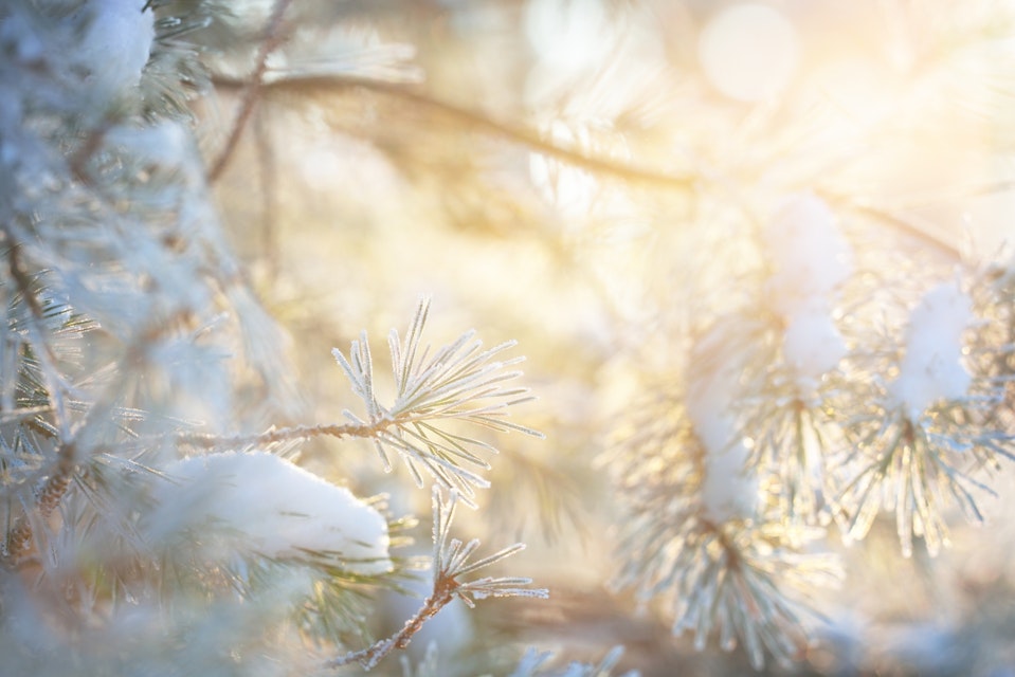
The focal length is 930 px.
### For this image, determine the depth of the brown branch near column 562, row 150.
43.3 cm

